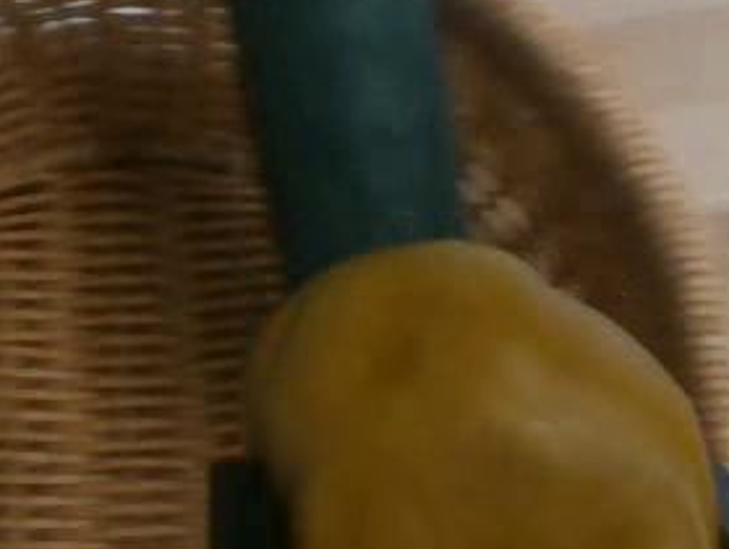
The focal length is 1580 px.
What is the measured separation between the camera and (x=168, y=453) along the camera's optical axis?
14.13 inches

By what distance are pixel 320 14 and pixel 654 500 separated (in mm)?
139

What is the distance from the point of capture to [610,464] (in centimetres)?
15.6

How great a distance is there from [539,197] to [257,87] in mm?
66

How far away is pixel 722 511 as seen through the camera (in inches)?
6.60

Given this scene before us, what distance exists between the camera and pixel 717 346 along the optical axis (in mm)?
284

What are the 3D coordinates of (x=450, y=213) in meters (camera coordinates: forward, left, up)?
(0.280, -0.015, 0.011)

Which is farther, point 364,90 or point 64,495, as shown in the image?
point 64,495

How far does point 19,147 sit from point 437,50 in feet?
0.432

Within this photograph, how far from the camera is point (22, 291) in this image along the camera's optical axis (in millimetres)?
371

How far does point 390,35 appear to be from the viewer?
0.275m

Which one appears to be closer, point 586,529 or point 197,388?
point 586,529

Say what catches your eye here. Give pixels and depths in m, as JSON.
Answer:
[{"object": "yellow-brown potato", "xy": [495, 505], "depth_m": 0.154}, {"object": "wicker basket", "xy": [22, 228], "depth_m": 0.374}]

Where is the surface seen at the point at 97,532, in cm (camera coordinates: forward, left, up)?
(35.6, 6.0, -5.9)

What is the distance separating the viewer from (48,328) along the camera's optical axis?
1.208 feet

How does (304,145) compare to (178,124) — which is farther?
(178,124)

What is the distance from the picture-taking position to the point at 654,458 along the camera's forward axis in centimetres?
15.9
